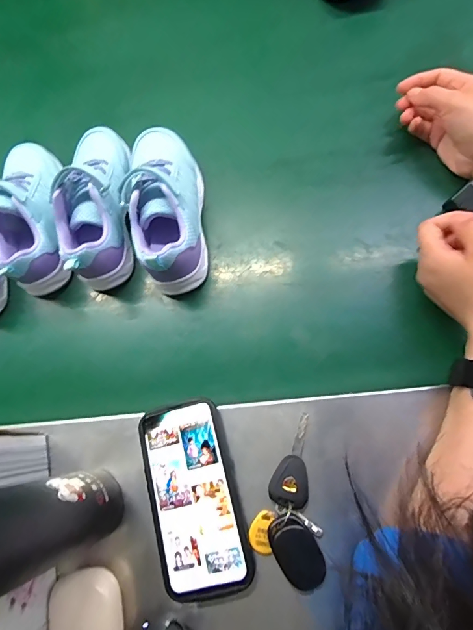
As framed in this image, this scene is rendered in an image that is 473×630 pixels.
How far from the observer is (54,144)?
0.533 metres

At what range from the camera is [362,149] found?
1.479 ft

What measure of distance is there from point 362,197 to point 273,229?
0.105 metres

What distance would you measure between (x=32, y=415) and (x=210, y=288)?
0.774 feet

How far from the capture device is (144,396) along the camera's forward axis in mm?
389

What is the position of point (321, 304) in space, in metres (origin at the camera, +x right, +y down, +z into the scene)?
(0.091, -0.011, 0.404)

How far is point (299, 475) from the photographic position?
33.0cm

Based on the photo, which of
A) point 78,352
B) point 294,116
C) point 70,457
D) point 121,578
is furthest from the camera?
point 294,116

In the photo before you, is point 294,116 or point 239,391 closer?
point 239,391

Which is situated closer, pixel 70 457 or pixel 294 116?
pixel 70 457

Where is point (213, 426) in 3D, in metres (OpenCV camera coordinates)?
(-0.023, 0.106, 0.348)

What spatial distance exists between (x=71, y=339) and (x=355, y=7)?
56.8 centimetres

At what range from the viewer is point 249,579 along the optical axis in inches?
12.14

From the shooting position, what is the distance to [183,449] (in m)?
0.343

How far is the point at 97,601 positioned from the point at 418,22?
2.417 ft

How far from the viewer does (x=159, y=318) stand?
1.394ft

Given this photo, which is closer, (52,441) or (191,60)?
(52,441)

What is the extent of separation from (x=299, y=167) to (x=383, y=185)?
0.333 ft

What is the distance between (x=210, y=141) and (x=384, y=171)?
0.227 m

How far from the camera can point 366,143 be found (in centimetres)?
45.3

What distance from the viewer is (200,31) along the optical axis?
1.779ft

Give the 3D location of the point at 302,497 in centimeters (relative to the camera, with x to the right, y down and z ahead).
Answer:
(5.7, 16.0, 32.4)

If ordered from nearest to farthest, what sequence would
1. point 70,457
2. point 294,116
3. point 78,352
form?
point 70,457 → point 78,352 → point 294,116
